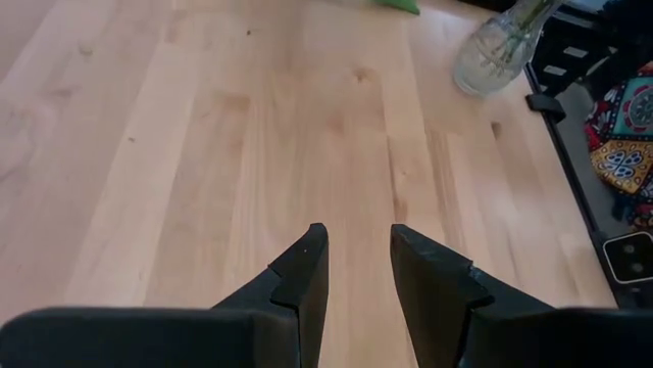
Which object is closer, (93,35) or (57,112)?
(57,112)

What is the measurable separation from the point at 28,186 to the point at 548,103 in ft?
1.83

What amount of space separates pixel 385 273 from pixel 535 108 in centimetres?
32.7

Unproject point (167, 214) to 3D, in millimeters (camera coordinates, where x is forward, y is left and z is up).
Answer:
(245, 120, -20)

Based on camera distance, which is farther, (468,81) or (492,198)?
(468,81)

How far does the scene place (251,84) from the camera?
0.33 metres

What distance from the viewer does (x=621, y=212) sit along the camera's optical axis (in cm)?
171.3

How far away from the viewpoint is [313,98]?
0.34 m

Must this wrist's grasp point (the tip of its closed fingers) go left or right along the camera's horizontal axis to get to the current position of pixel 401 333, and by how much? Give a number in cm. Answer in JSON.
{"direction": "right", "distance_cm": 4.5}

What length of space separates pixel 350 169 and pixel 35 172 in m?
0.24

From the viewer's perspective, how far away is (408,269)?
0.09 m

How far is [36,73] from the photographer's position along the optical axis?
27.0cm

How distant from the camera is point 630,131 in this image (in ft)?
5.70

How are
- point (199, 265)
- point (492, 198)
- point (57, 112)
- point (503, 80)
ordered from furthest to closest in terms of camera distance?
point (503, 80) > point (492, 198) > point (57, 112) > point (199, 265)

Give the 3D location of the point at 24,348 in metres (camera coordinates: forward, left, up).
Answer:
(0.036, 0.034, -0.018)

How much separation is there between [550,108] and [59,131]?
1.766ft

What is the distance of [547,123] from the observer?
0.43 meters

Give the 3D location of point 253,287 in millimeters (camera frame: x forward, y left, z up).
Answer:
(65, 15, -20)

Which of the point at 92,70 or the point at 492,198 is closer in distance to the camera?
the point at 92,70

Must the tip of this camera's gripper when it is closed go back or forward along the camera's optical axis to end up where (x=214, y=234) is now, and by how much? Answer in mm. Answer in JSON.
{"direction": "forward", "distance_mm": 137}

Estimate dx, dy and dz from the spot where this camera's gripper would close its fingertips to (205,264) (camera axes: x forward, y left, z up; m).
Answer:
(0.126, 0.098, -0.036)

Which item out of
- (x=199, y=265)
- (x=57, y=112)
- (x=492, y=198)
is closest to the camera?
(x=199, y=265)

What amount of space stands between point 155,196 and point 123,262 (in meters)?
0.05

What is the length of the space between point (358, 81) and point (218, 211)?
0.697 ft

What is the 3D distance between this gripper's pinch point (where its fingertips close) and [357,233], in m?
0.17

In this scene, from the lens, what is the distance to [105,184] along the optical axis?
0.795 ft

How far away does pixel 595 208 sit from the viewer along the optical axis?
0.38 meters
